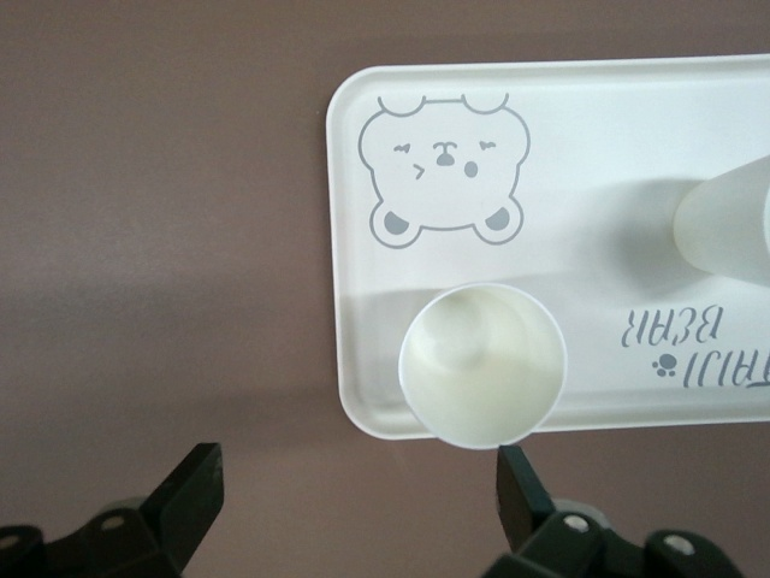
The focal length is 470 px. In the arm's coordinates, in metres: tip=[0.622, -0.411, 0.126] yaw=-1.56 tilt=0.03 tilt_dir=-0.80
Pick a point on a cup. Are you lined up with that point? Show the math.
Cup: at (483, 358)
Going straight down, the gripper lands at: (367, 380)
Offset right in the image: about 0.072 m
Offset up in the image: about 0.013 m
Image right, in the arm's axes = (cos(yaw), sin(yaw)) = (cos(-1.56), sin(-1.56)) = (0.011, -1.000)
Image up, in the arm's axes = (-sin(yaw), cos(yaw)) = (1.000, 0.011)
Move = offset right * image right + offset up * image up = 0.072 * (0.011, -1.000) + 0.013 * (1.000, 0.011) = (0.014, -0.072) m
Goal = tip + move = (0.622, -0.411) + (0.014, -0.072) = (0.636, -0.483) m
Distance to move = sqrt(0.014^2 + (-0.072)^2) = 0.073 m
Lined up (within 0.02 m)? 0.073 >= 0.02, so no
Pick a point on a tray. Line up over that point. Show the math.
Tray: at (538, 177)
Going straight down, the gripper lands at: (367, 380)
Offset right in the image: about 0.107 m
Offset up in the image: about 0.124 m
Image right, in the arm's axes = (cos(yaw), sin(yaw)) = (cos(-1.56), sin(-1.56)) = (0.011, -1.000)
Image up, in the arm's axes = (-sin(yaw), cos(yaw)) = (1.000, 0.011)
Move = offset right * image right + offset up * image up = 0.107 * (0.011, -1.000) + 0.124 * (1.000, 0.011) = (0.125, -0.106) m
Goal = tip + move = (0.622, -0.411) + (0.125, -0.106) = (0.747, -0.517) m
Distance to move = sqrt(0.125^2 + (-0.106)^2) = 0.164 m
Lined up to begin with (within 0.02 m)? 0.164 >= 0.02, so no
